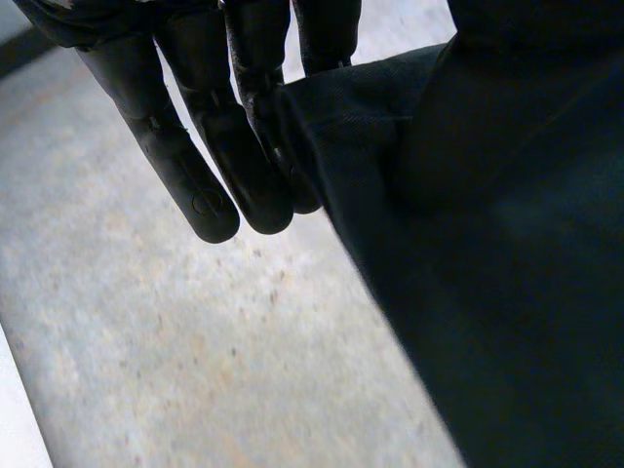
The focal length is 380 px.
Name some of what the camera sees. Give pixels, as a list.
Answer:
- dark garment [488, 245]

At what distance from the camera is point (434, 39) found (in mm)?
847
